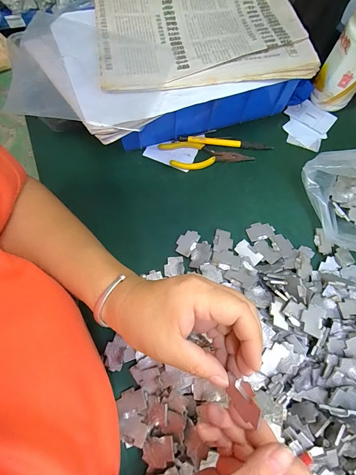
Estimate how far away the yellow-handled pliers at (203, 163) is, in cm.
40.0
